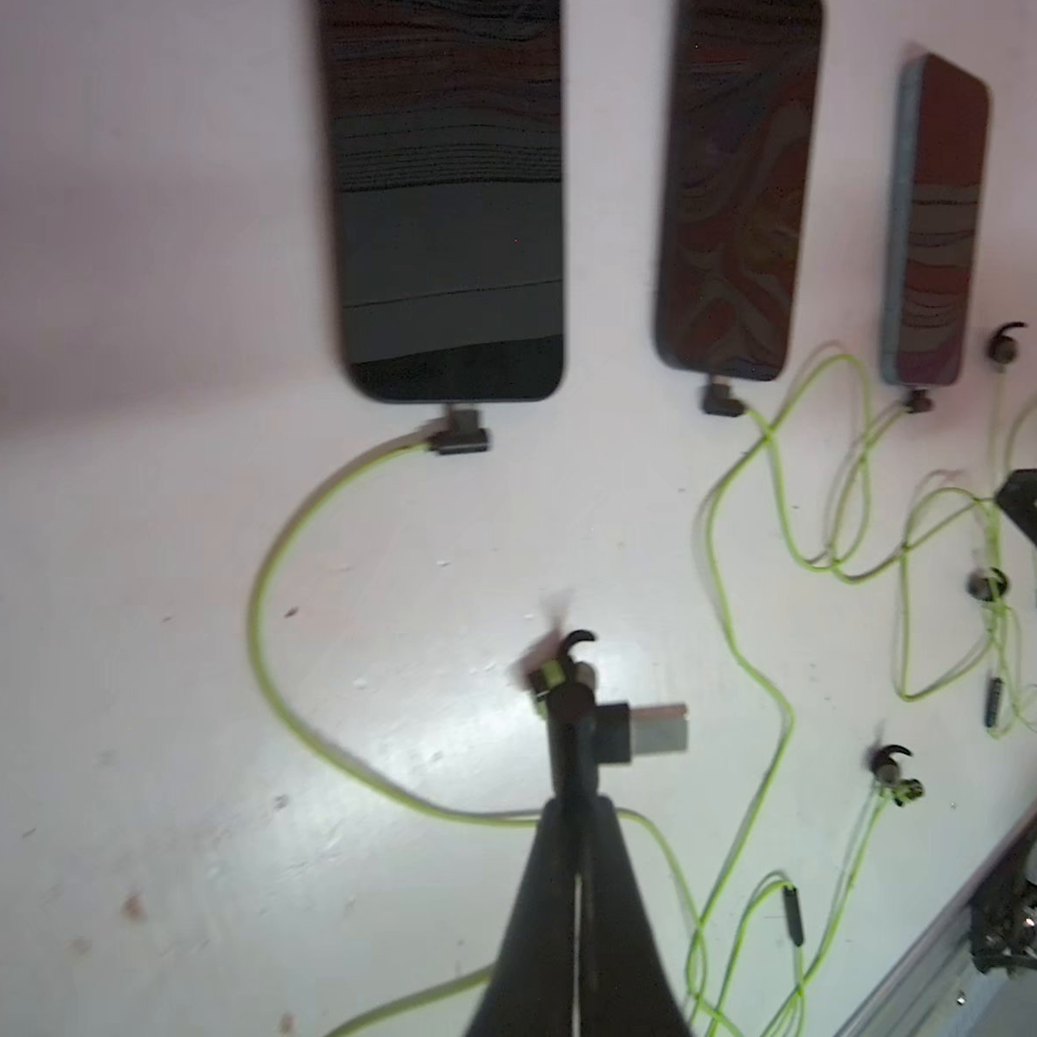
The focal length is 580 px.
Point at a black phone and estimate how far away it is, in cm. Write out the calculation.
Pixel: (441, 70)
Endpoints: (333, 197), (562, 194)
Size in pixels = √((562 - 333)² + (197 - 194)²) = 229 px
True size ≈ 7.1 cm
Distance from the camera = focal length · true size / size in pixels = 580 · 7.1 / 229 = 18.0 cm
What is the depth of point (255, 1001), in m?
0.173
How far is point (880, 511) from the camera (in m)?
0.319
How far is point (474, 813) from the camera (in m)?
0.205
